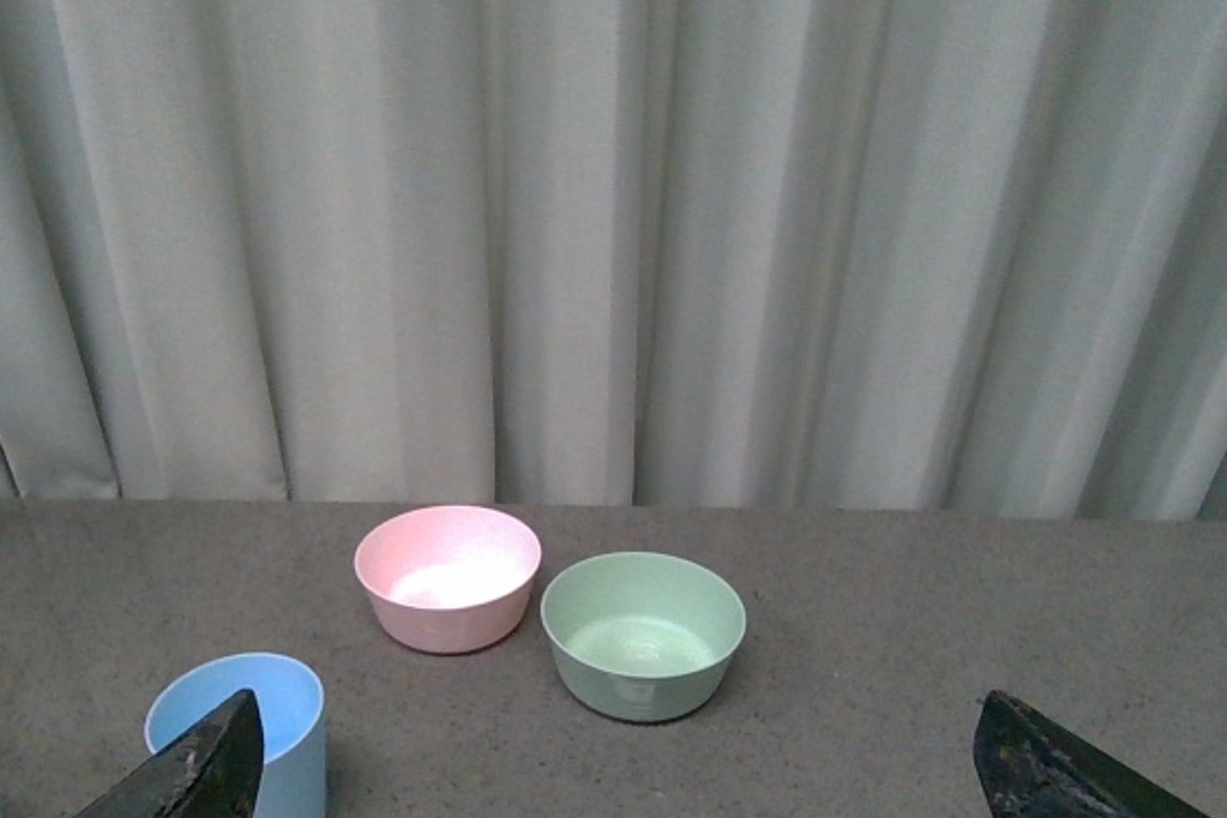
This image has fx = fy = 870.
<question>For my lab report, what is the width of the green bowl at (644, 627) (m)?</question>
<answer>0.115m.</answer>
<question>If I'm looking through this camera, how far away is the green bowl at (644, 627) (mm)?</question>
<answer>565mm.</answer>
